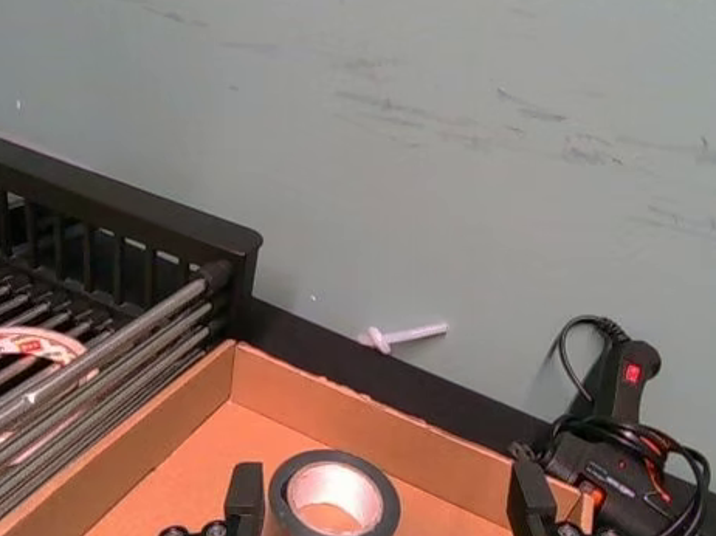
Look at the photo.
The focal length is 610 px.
[request] Pixel (479, 160) vs the silver tape at (330, 515): is the first one farther from the camera? True or false?
[reply] true
[request] Find the distance between pixel (92, 284) and pixel (673, 126). (Unit: cm) Just the number.
[reply] 34.4
[request] How far into the scene is pixel (527, 369), counting from the camera in cm? Just the number.
[reply] 39.3
